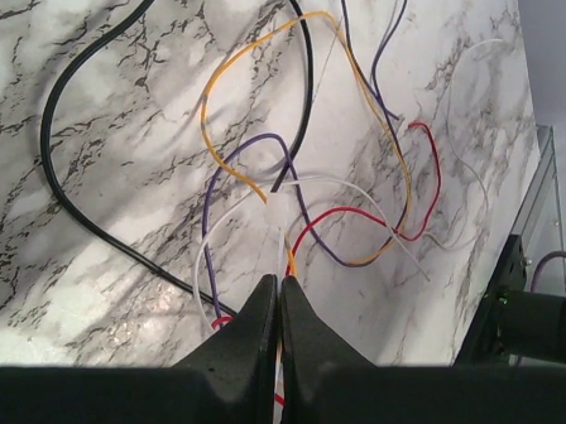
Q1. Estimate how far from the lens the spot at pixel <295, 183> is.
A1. 24.3 centimeters

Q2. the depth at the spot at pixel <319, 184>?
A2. 25.9 centimeters

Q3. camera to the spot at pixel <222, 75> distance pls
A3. 20.5 centimeters

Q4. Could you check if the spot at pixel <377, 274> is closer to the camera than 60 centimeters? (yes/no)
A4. Yes

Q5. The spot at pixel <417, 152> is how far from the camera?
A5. 34.5 centimeters

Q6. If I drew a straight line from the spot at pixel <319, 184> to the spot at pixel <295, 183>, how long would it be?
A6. 2.0 centimeters

